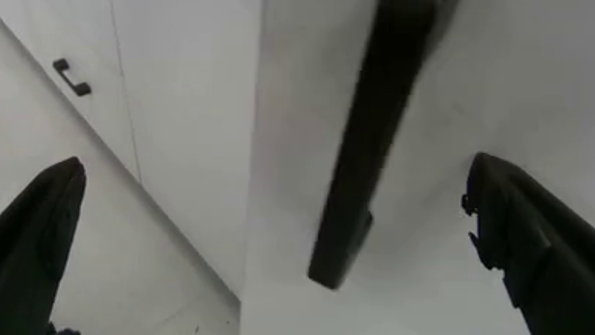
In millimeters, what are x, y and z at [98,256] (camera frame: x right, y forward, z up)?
(-326, 778, -145)

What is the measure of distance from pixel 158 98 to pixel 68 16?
0.260 m

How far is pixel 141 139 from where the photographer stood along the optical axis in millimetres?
687

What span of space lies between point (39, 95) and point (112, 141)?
0.311m

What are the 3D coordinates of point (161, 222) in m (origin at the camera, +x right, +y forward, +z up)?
(-0.235, 0.832, -0.095)

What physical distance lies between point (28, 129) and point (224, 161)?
645 mm

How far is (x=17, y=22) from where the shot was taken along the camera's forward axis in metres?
0.963

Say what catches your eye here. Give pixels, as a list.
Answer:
- black handle (378, 110)

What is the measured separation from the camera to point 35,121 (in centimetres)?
95.4

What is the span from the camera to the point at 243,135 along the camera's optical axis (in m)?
0.439

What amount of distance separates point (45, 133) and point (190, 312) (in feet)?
1.600

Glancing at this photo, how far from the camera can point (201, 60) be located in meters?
0.440

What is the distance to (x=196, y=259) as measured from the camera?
789 millimetres

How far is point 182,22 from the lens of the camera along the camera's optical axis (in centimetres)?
43.9

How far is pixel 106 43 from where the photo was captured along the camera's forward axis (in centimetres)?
62.7
